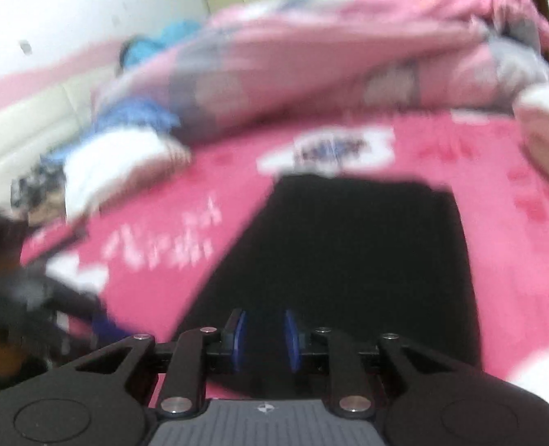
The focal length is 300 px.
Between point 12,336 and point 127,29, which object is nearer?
point 12,336

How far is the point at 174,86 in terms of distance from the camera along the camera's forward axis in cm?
66.6

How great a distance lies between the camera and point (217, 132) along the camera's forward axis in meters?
0.762

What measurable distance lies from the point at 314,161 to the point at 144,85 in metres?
0.506

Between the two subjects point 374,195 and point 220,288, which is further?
point 374,195

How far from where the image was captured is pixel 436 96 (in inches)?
23.57

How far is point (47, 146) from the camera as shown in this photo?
103.2 cm

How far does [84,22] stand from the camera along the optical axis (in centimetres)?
115.8

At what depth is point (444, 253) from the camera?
0.229 m

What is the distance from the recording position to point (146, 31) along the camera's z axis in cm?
153.6

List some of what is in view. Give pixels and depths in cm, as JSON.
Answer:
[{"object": "rumpled pink quilt", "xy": [329, 52], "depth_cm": 56.1}]

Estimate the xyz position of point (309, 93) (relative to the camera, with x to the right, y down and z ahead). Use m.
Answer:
(0.085, -0.307, 0.679)

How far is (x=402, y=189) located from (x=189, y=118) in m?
0.577

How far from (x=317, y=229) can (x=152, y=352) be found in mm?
244

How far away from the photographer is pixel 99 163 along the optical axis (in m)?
0.572

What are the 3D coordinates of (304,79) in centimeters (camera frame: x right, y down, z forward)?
(6.7, -31.8, 62.1)

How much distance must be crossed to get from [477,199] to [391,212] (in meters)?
0.136

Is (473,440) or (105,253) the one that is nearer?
(473,440)
